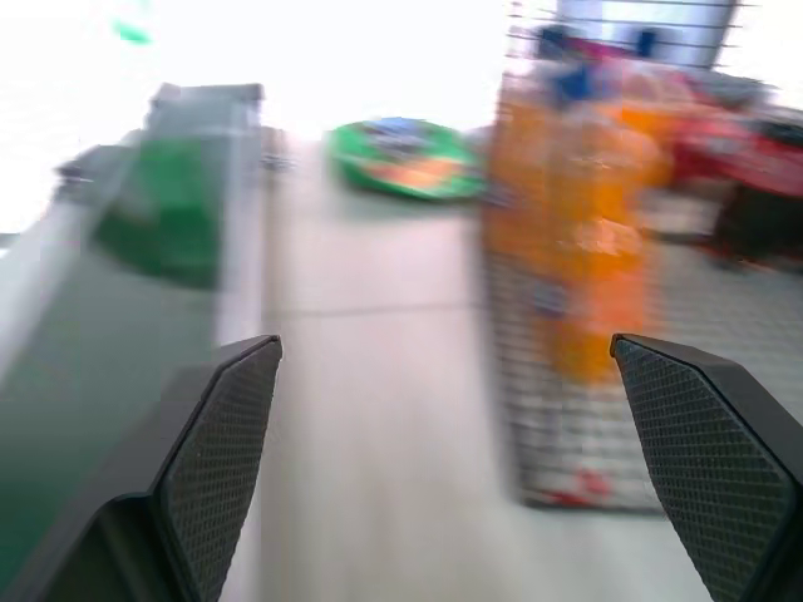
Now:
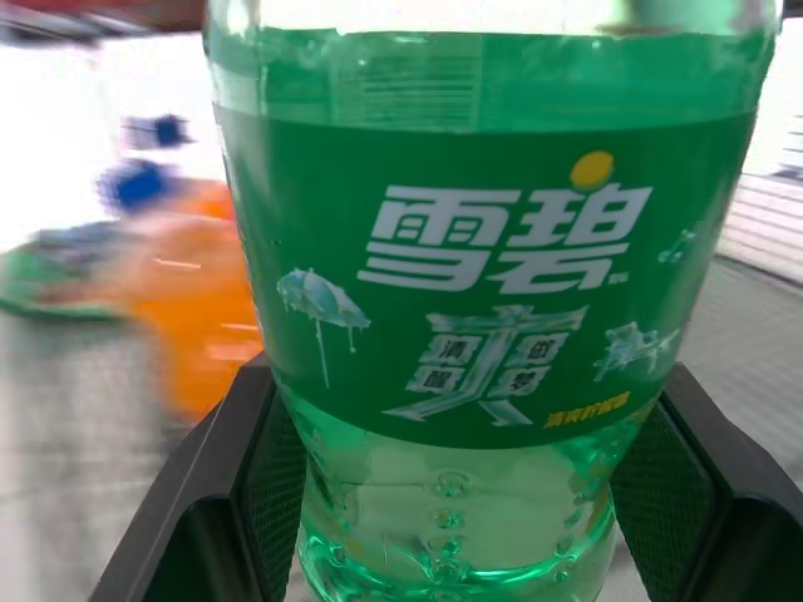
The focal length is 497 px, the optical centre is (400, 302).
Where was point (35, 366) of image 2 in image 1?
[362, 220]
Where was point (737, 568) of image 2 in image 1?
out of view
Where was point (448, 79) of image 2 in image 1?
out of view
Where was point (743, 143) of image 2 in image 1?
out of view
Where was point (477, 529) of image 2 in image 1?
out of view
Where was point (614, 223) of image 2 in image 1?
out of view
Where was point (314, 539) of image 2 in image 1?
out of view
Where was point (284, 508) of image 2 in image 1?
on the gripper
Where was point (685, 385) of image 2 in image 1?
on the gripper
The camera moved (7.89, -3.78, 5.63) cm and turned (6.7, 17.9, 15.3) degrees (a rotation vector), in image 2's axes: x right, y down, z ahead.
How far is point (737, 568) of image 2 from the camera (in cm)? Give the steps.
In image 1: out of view, so can't triangulate
Depth ≈ 6.0 cm
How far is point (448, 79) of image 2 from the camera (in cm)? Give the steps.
In image 1: out of view, so can't triangulate
Depth ≈ 4.5 cm
